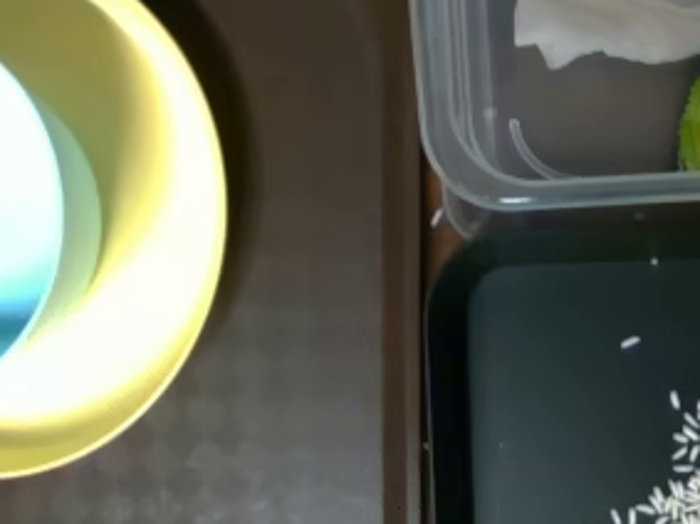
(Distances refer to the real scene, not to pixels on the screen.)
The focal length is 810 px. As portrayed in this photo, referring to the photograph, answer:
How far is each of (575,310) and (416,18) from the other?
0.13 m

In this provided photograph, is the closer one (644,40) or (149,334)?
(644,40)

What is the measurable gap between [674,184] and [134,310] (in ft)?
0.65

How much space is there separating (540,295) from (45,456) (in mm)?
182

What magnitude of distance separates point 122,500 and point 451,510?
121 mm

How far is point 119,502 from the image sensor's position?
296mm

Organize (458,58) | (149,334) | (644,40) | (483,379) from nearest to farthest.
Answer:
1. (458,58)
2. (644,40)
3. (483,379)
4. (149,334)

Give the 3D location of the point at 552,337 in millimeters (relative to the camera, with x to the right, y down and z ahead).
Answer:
(69, 26, 265)

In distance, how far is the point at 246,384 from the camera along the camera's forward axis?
28.7cm

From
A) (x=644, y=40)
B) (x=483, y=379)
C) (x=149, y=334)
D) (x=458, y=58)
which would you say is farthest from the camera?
(x=149, y=334)

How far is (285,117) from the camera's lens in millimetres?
287

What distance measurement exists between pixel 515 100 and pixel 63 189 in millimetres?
146

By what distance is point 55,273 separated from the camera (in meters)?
0.25

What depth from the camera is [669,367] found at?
0.26 meters

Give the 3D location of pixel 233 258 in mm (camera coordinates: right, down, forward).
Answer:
(-40, -1, 289)

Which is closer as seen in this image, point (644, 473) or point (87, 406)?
point (644, 473)

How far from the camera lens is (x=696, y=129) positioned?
24.4cm

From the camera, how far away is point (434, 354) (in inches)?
10.59

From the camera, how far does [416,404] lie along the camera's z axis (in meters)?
0.27

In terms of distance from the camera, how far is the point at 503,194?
0.17m

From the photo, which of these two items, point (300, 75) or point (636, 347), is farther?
point (300, 75)

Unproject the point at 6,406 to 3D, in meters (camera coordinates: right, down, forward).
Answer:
(-0.126, 0.054, 0.303)

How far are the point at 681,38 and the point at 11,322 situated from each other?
9.75 inches
